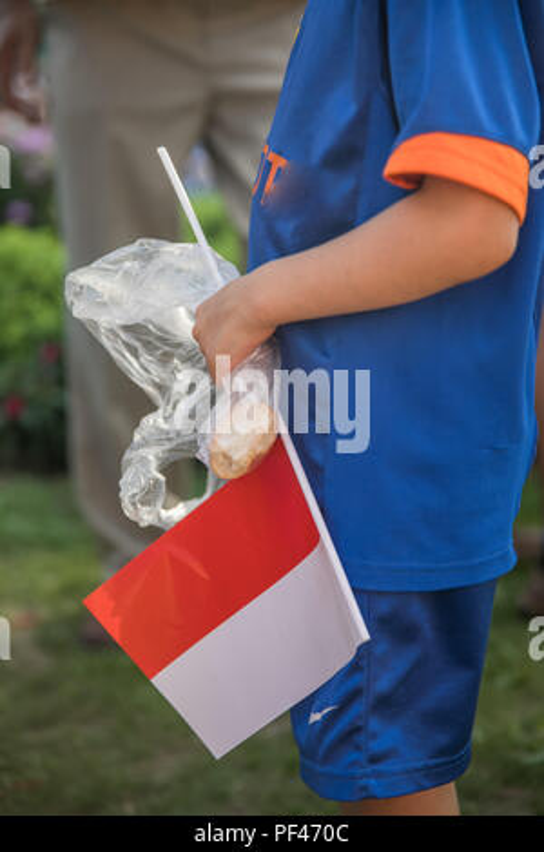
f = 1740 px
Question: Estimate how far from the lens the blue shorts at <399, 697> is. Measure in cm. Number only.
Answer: 136.5

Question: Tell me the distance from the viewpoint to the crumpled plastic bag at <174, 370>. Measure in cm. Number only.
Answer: 144.3

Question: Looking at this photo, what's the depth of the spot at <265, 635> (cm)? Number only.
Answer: 136.6

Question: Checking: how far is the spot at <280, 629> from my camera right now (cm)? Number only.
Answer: 136.5

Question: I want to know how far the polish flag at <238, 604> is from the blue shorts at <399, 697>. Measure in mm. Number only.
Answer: 146

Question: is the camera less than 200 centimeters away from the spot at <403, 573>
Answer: Yep

